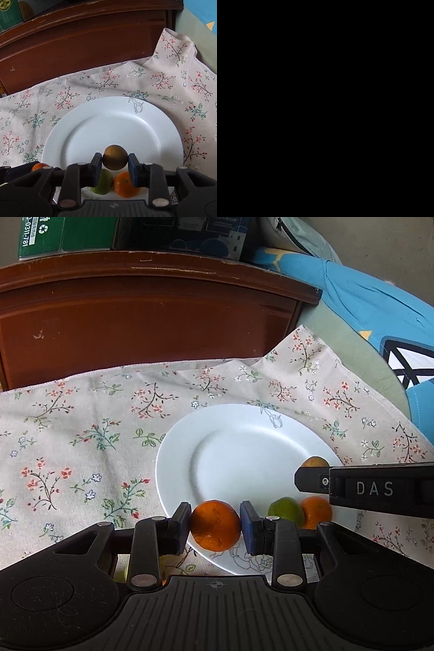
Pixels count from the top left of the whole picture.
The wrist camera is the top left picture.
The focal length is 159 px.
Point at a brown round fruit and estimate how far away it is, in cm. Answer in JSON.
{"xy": [115, 157], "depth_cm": 13.6}
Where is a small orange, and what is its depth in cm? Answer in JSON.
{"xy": [125, 184], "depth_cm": 16.8}
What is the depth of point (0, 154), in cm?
24.8
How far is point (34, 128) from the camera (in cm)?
27.7
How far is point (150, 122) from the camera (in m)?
0.241
